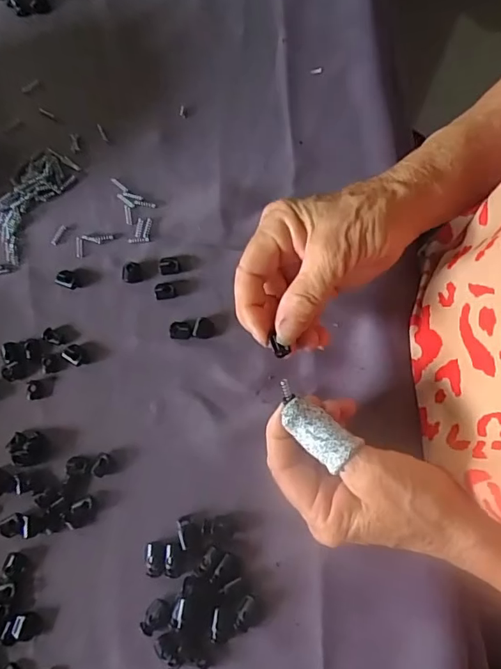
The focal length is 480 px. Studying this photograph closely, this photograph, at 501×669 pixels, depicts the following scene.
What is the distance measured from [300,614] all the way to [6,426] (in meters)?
0.235

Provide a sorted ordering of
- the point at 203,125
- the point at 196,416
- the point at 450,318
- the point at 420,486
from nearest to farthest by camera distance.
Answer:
the point at 420,486 → the point at 450,318 → the point at 196,416 → the point at 203,125

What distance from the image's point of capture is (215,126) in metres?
0.378

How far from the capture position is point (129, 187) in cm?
37.0

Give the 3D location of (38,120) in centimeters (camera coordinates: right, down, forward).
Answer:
(-17.1, -17.3, 38.6)

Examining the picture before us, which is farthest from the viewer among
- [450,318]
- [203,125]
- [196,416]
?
[203,125]

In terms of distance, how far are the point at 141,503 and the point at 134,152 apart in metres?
0.263

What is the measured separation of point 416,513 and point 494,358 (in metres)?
0.092

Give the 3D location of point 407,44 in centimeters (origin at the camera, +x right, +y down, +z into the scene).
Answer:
(32.7, -60.4, 99.5)

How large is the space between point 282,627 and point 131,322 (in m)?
0.227

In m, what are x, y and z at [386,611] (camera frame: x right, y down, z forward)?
(0.087, 0.175, 0.303)

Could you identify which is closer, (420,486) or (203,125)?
(420,486)

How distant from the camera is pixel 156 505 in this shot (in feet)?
1.054

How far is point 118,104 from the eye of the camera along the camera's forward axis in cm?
38.7

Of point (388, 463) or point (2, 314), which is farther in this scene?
point (2, 314)

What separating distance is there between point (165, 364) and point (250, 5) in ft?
1.002

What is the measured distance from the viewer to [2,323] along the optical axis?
0.353 meters

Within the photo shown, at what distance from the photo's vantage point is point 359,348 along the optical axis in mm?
336

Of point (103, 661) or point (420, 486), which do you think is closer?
point (420, 486)

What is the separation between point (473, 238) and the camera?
0.284 m

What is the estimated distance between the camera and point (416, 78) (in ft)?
3.445

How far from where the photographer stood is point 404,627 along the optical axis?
0.302 m

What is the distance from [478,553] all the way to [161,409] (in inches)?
8.28
